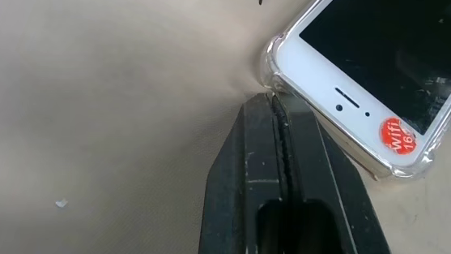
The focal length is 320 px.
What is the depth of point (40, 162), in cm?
8.9
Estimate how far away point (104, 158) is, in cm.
9.2
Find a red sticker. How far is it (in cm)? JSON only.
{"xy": [400, 134], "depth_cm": 9.9}
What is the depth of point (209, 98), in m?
0.103
